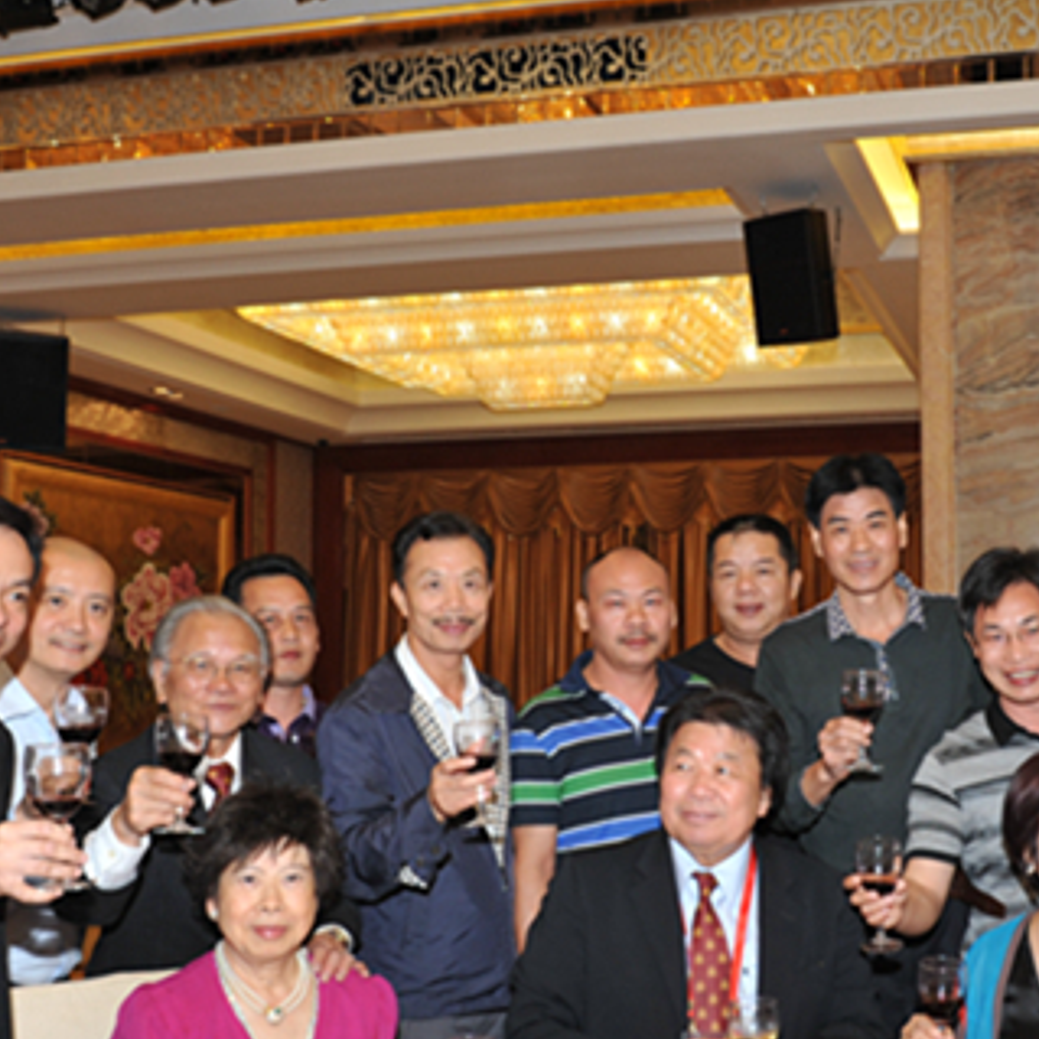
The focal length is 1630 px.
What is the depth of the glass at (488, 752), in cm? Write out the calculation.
Opposite edges: (484, 693), (486, 805)
Physical size ≈ 17.4 cm
Size in pixels = √((486 − 484)² + (805 − 693)²) = 112 px
Distance = focal length × physical size / size in pixels = 1630 × 17.4 / 112 = 253.2 cm
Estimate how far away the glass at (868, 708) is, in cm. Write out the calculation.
Opposite edges: (864, 667), (864, 775)
Physical size ≈ 17.0 cm
Size in pixels = 775 − 667 = 108 px
Distance = focal length × physical size / size in pixels = 1630 × 17.0 / 108 = 256.6 cm
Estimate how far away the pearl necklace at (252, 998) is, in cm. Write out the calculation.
Opposite edges: (218, 976), (316, 976)
Physical size ≈ 13.8 cm
Size in pixels = 316 − 218 = 98 px
Distance = focal length × physical size / size in pixels = 1630 × 13.8 / 98 = 229.5 cm
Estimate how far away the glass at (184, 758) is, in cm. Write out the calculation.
Opposite edges: (169, 708), (182, 836)
Physical size ≈ 17.1 cm
Size in pixels = √((182 − 169)² + (836 − 708)²) = 129 px
Distance = focal length × physical size / size in pixels = 1630 × 17.1 / 129 = 216.1 cm
